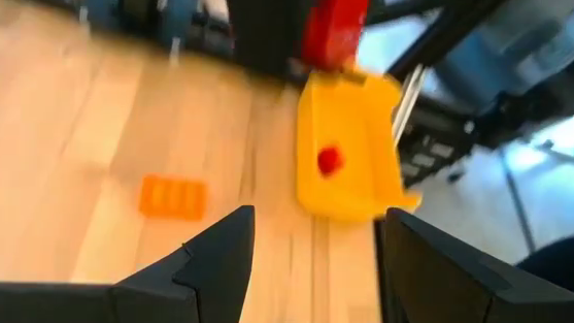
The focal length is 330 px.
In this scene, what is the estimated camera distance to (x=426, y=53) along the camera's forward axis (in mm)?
451

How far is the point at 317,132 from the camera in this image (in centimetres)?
48.5

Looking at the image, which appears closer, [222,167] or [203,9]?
[222,167]

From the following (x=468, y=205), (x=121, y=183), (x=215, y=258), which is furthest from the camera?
(x=468, y=205)

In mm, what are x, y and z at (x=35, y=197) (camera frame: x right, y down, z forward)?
(-234, 34, 307)

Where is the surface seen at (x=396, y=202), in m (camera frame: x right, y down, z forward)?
(0.139, 0.053, 0.424)

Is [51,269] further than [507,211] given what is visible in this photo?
No

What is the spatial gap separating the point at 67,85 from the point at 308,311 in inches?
14.38

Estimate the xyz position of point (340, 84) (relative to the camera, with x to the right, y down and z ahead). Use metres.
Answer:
(0.081, -0.117, 0.504)

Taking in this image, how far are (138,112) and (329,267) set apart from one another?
0.289 metres

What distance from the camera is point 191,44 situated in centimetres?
44.2

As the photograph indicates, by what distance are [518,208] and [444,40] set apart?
186.4cm

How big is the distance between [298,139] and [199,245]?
377 millimetres

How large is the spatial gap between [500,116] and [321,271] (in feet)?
1.444

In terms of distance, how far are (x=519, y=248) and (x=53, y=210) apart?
6.726 ft

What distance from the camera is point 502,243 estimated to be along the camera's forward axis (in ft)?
5.533

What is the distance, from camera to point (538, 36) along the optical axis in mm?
1418

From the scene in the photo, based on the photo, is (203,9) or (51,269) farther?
(203,9)

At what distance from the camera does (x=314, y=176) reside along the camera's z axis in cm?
38.3

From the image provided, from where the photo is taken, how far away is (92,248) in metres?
0.307

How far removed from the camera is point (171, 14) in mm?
437

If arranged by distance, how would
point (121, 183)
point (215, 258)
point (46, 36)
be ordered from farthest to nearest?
point (46, 36) > point (121, 183) > point (215, 258)

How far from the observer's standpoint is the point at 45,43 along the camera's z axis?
381mm
